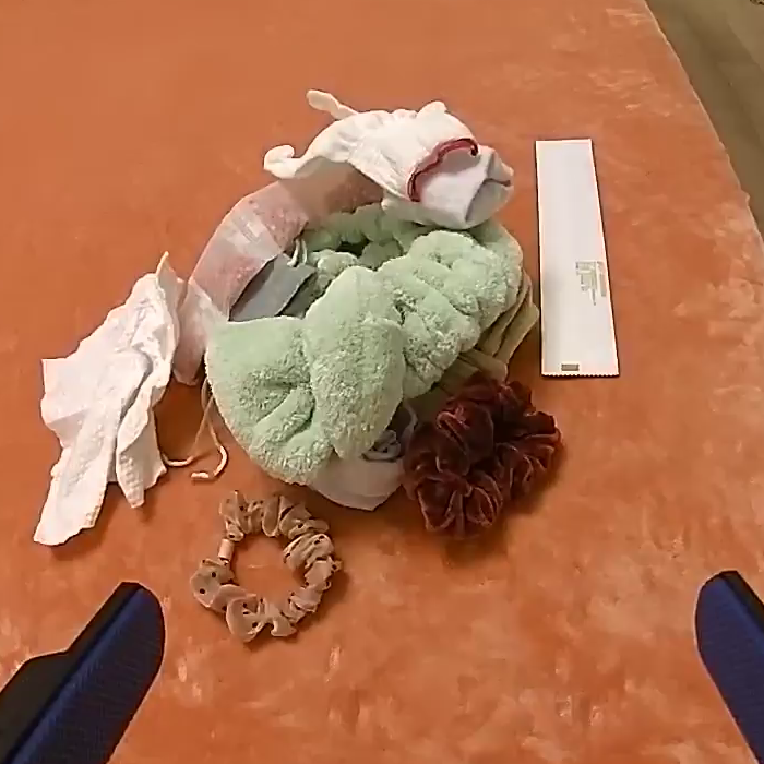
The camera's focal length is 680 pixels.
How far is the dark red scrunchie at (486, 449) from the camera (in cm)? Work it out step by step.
True span ~ 5.6 cm
Edge pixels: (436, 414), (514, 500)
Span in pixels = sqrt((514 - 436)**2 + (500 - 414)**2) = 116 px
Depth = focal length * true span / span in pixels = 680 * 5.6 / 116 = 32.8 cm
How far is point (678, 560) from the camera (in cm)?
30.7
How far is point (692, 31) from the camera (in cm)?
154.8
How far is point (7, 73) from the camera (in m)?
0.72
